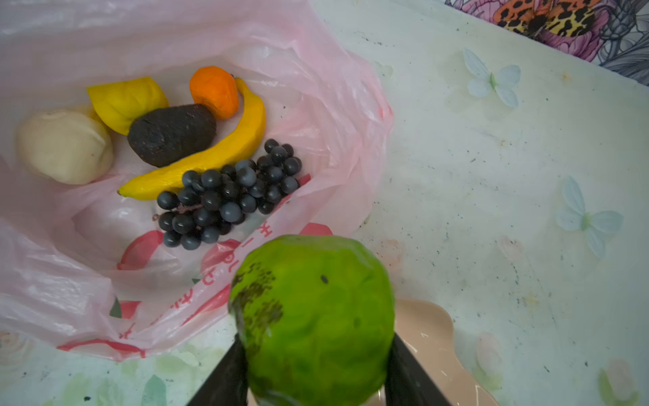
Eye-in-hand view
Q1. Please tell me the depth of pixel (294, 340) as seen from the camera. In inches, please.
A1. About 2.7 in

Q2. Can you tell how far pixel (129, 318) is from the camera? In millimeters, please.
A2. About 185 mm

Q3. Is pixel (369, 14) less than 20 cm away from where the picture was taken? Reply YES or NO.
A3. NO

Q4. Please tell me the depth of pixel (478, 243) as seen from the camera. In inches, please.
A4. About 12.0 in

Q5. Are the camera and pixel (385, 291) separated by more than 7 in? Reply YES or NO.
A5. NO

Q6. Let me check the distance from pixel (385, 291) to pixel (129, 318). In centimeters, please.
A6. About 21.1 cm

